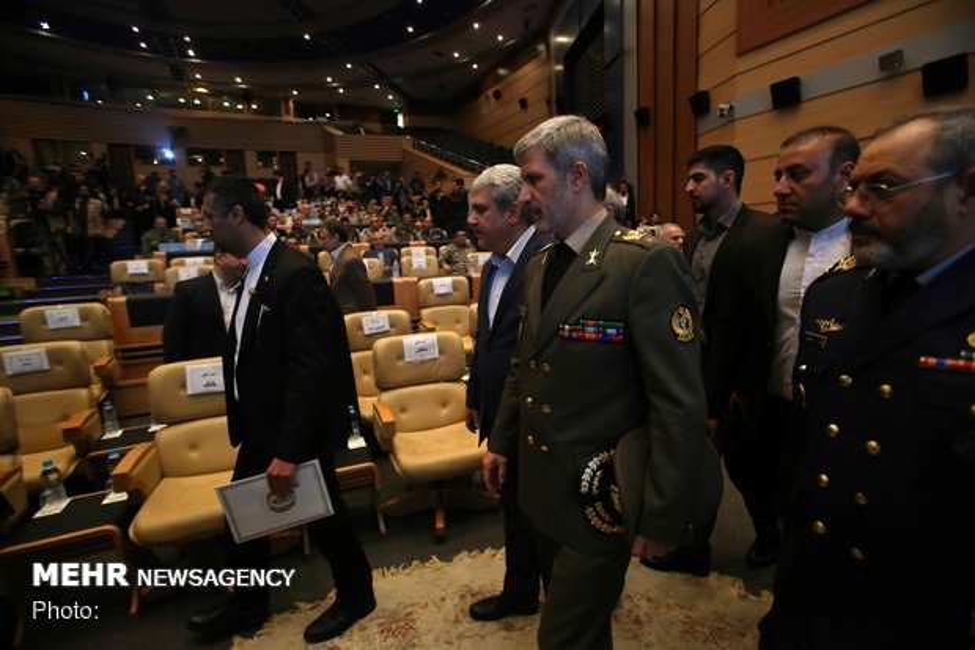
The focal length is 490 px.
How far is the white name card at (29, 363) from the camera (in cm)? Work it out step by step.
Opposite edges: (2, 365), (48, 358)
Actual span: about 26.3 cm
Span in the image = sqrt((48 - 2)^2 + (365 - 358)^2) = 47 px
Depth = focal length * actual span / span in the image = 490 * 26.3 / 47 = 274.2 cm
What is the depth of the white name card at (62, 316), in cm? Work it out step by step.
Opposite edges: (45, 319), (80, 315)
Actual span: about 25.9 cm
Span in the image = sqrt((80 - 45)^2 + (319 - 315)^2) = 35 px
Depth = focal length * actual span / span in the image = 490 * 25.9 / 35 = 362.6 cm
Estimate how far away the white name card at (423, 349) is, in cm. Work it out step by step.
Opposite edges: (402, 348), (439, 348)
Actual span: about 21.1 cm
Span in the image = 439 - 402 = 37 px
Depth = focal length * actual span / span in the image = 490 * 21.1 / 37 = 279.4 cm
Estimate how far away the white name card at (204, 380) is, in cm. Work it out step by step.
Opposite edges: (185, 379), (223, 379)
Actual span: about 18.8 cm
Span in the image = 223 - 185 = 38 px
Depth = focal length * actual span / span in the image = 490 * 18.8 / 38 = 242.4 cm
